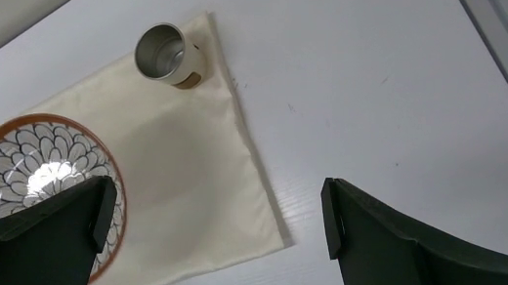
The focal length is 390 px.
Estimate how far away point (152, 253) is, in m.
0.562
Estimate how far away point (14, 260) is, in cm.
8.7
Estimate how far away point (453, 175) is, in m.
0.432
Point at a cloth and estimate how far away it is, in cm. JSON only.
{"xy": [199, 207], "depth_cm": 54.3}
